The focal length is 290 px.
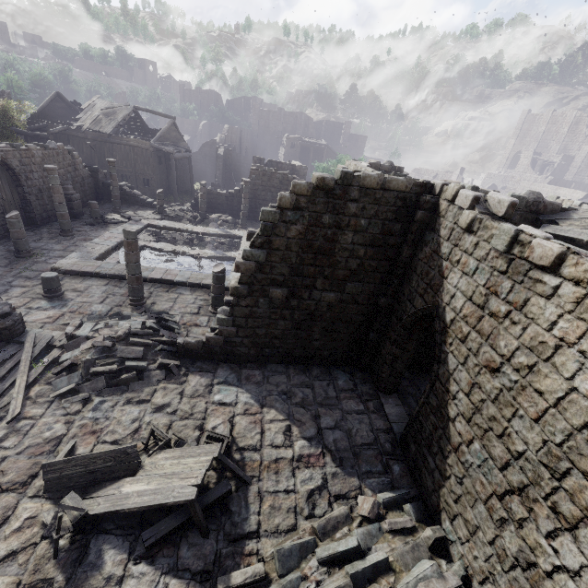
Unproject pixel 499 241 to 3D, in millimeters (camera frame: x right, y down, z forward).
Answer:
(3926, -994, 5621)

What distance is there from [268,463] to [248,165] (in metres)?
49.2

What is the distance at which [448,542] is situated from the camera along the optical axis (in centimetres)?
631

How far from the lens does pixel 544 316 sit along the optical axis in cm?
471

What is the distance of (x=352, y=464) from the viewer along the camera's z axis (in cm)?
794

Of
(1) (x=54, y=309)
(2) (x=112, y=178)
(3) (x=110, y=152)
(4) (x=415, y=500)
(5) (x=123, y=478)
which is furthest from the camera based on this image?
(3) (x=110, y=152)

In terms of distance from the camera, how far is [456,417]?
6423 millimetres

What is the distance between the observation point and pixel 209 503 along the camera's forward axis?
6463mm

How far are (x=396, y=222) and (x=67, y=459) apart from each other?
10055 millimetres

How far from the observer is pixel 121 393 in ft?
29.0

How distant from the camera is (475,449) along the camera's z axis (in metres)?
5.82

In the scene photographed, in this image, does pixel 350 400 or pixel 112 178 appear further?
pixel 112 178

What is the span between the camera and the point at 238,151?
53.9 meters

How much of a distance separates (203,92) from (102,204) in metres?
71.7

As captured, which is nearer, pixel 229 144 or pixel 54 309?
pixel 54 309

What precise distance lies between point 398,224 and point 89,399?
10.3 m

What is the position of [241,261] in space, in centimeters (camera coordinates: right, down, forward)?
(-162, -100, 901)

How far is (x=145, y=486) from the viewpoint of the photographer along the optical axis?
625cm

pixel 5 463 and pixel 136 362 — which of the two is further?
pixel 136 362

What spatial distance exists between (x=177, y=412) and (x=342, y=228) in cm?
723

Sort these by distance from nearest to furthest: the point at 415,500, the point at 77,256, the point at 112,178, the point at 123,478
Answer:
the point at 123,478 < the point at 415,500 < the point at 77,256 < the point at 112,178

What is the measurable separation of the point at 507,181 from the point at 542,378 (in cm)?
7890

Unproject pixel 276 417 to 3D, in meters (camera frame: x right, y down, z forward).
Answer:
(-0.54, 3.75, 8.94)
